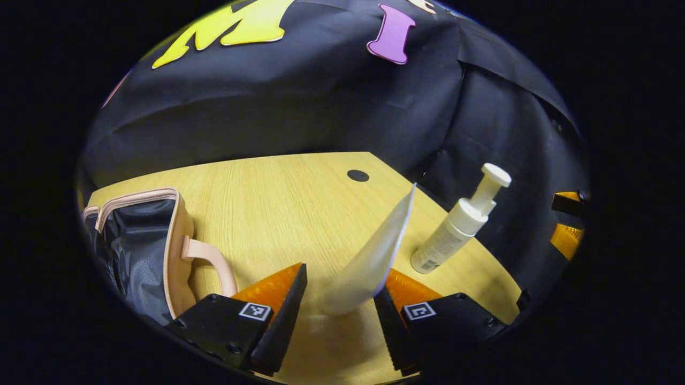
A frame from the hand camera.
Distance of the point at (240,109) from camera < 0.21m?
no
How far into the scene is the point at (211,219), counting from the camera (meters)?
0.206m
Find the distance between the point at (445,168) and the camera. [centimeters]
61.7cm
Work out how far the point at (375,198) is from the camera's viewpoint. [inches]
13.2in
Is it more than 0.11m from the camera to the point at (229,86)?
yes
